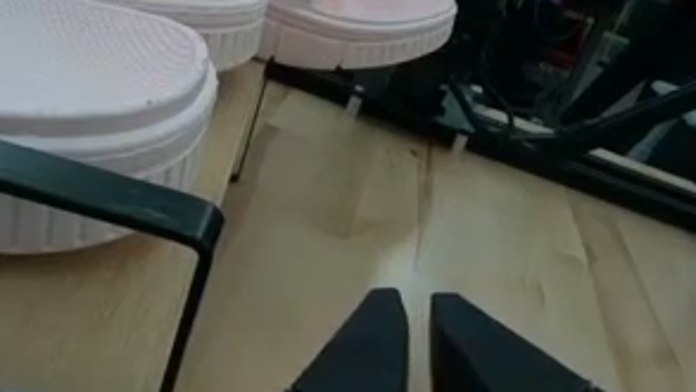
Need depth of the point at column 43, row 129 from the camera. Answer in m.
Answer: Close to 0.123m.
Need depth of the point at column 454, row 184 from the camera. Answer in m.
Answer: Close to 0.686m.
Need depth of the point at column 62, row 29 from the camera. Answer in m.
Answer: Close to 0.167m.
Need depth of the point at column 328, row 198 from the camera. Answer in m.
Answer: Close to 0.575m.
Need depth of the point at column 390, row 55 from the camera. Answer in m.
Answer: Close to 0.318m.
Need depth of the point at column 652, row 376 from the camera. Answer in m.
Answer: Close to 0.496m.
